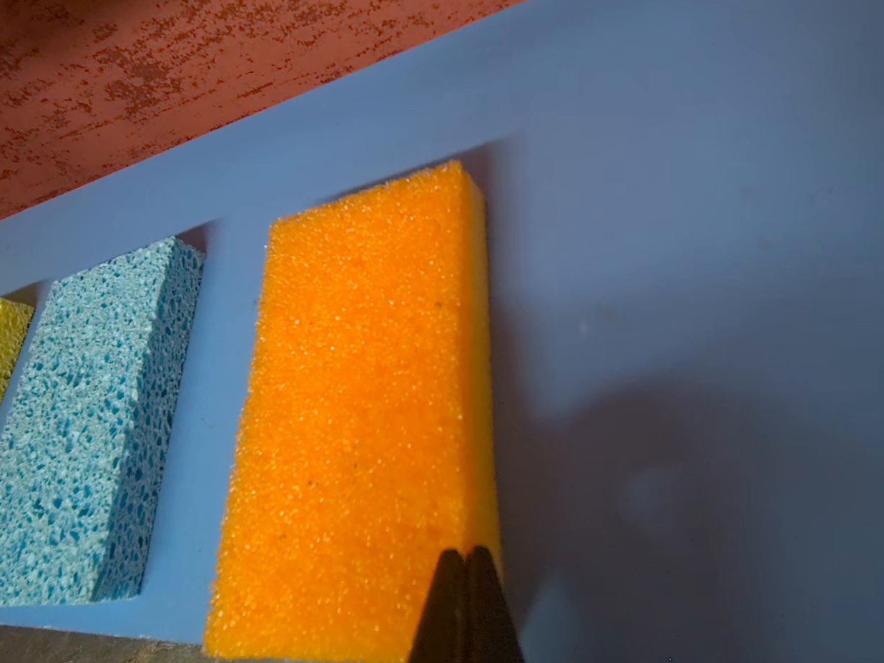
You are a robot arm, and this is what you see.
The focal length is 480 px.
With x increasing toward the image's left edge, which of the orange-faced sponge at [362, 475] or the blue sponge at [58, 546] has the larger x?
The blue sponge.

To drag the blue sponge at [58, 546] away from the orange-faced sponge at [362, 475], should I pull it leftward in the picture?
Yes.

